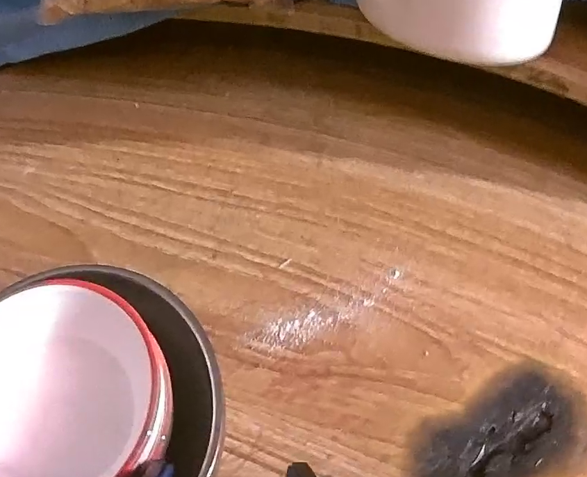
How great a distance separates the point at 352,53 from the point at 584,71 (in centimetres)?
17.6

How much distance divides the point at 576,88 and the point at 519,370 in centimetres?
15.6

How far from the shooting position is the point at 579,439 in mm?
188

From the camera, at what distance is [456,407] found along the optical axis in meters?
0.201

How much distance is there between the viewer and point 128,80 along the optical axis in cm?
37.3

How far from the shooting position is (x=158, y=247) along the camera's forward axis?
0.863 ft

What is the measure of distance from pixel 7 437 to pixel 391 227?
20.3cm

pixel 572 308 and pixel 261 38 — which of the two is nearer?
pixel 572 308

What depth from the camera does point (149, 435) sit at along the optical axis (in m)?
0.118

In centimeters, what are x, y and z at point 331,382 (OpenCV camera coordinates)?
(1.7, 6.0, 21.1)

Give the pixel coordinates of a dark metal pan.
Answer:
(196, 381)

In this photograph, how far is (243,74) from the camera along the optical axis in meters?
0.362

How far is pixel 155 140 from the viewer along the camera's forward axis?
1.054 ft

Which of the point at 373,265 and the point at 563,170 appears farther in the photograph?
the point at 563,170

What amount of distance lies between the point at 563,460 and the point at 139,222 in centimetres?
24.3

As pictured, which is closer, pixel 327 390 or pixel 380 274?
pixel 327 390

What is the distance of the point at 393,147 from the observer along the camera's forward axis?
11.93 inches

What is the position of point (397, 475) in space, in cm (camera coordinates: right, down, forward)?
(4.3, 9.1, 18.4)

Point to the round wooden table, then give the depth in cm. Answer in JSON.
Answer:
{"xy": [360, 228], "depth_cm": 26.4}

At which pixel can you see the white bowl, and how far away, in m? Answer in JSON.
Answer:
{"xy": [43, 396], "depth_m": 0.131}
